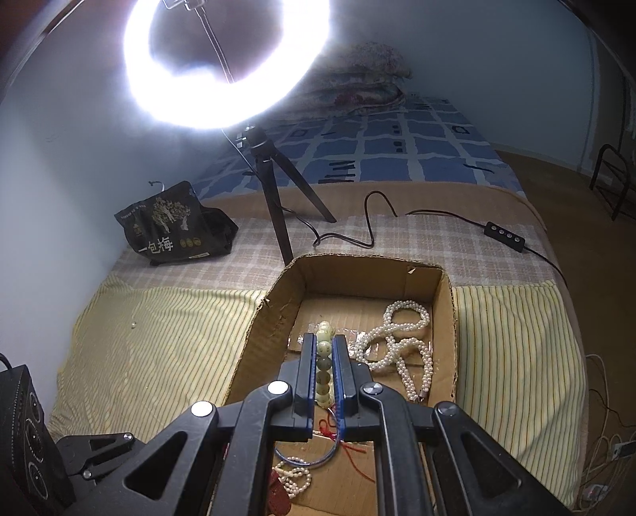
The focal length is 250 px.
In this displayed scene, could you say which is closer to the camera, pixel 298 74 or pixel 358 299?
pixel 298 74

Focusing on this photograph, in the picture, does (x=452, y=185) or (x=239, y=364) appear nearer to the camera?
(x=239, y=364)

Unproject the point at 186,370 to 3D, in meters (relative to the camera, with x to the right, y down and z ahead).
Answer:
(-0.174, 0.123, 0.271)

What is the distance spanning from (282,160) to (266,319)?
0.209 meters

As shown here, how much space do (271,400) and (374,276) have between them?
0.199m

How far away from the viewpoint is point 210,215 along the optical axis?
35.6 centimetres

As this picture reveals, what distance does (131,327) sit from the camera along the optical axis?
34.3cm

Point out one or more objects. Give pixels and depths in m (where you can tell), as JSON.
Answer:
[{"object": "braided pearl necklace", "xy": [402, 341]}, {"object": "cream bead bracelet", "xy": [324, 357]}, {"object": "black printed bag", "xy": [171, 226], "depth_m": 0.367}, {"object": "small pearl strand", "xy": [296, 478]}, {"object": "thin blue-grey bangle", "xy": [318, 461]}, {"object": "open cardboard box", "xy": [254, 330], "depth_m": 0.222}]

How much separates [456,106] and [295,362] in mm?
1573

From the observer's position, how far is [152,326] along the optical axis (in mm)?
332

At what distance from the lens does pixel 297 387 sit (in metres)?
0.081

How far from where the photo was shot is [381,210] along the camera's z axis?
1.252ft

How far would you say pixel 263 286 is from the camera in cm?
33.4

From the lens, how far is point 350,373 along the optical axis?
3.52 inches

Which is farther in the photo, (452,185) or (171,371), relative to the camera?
(452,185)

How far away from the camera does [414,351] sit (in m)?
0.220

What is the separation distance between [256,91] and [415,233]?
28.0cm

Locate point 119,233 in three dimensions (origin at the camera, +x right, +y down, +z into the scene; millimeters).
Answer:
(-567, -122, 515)
